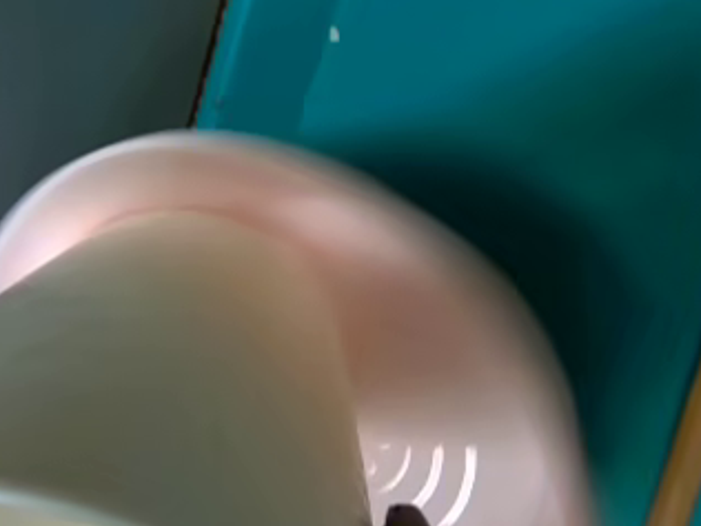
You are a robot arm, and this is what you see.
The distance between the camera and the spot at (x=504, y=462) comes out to 141 mm.
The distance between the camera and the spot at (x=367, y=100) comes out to 150 mm.
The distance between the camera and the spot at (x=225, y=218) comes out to 126 mm.
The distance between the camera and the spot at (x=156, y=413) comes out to 73 mm.
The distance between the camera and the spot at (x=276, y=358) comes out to 95 mm.
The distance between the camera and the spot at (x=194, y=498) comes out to 67 mm.
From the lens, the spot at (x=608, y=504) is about 140 mm away.
